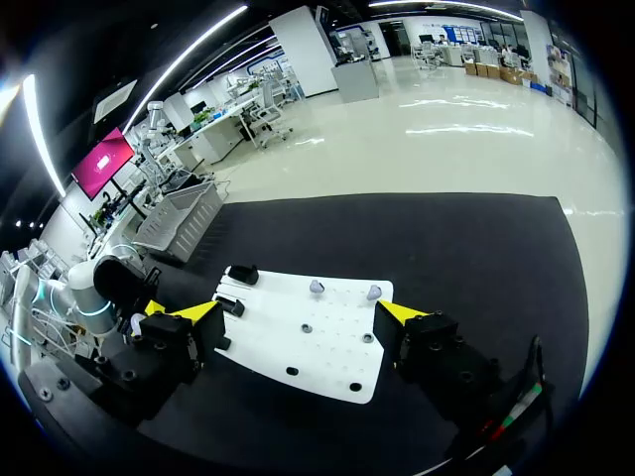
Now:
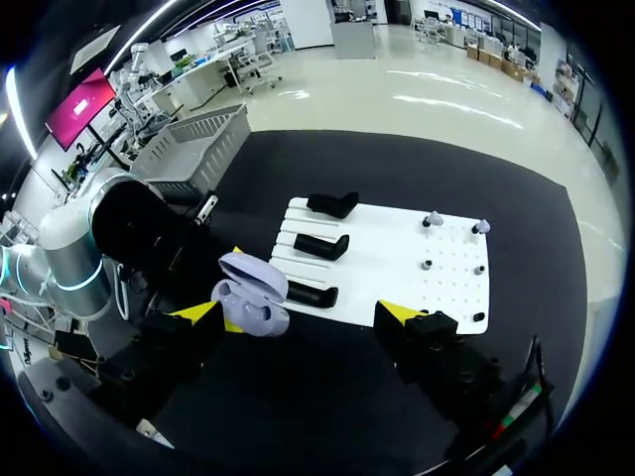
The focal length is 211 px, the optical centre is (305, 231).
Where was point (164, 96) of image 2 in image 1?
[185, 150]
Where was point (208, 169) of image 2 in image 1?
[183, 240]
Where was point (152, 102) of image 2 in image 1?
[174, 156]
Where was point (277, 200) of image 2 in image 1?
[221, 267]
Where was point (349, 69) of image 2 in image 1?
[355, 113]
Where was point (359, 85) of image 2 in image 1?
[364, 129]
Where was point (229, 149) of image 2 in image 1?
[201, 222]
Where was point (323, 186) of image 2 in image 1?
[252, 256]
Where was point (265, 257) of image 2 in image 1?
hidden
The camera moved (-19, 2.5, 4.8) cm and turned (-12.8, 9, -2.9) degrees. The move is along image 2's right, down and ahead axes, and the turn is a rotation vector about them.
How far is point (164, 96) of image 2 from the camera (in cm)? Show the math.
Same point in image 1: (185, 150)
Lens distortion: too large to triangulate
Depth ≈ 264.2 cm
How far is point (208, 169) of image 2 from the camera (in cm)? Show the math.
Same point in image 1: (183, 240)
Lens distortion: too large to triangulate
Depth ≈ 35.3 cm
